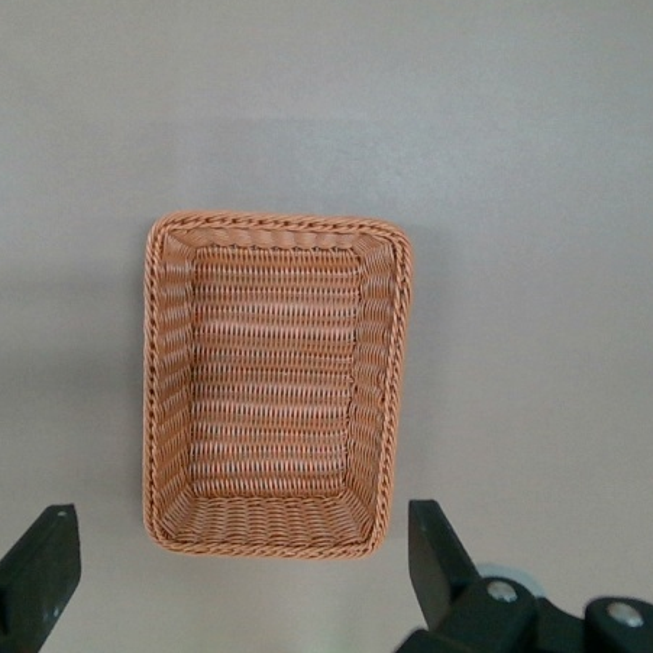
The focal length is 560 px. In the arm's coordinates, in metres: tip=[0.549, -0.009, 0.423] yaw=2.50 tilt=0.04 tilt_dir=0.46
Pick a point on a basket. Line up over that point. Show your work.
Basket: at (275, 313)
Going straight down, the gripper lands at: (275, 302)
Error right in the image ≈ 0.000 m
Error up in the image ≈ -0.012 m
Image right, in the arm's axes = (cos(yaw), sin(yaw)) = (cos(2.50), sin(2.50)) = (-0.801, 0.598)
Image up, in the arm's axes = (-sin(yaw), cos(yaw)) = (-0.598, -0.801)
Move = error right × image right + error up × image up = 0.000 × (-0.801, 0.598) + (-0.012) × (-0.598, -0.801) = (0.007, 0.010) m
New position = tip + move = (0.549, -0.009) + (0.007, 0.010) = (0.556, 0.001) m
Distance to move = √(0.007² + 0.010²) = 0.012 m
Lined up already (within 0.02 m)? 0.012 < 0.02, so yes
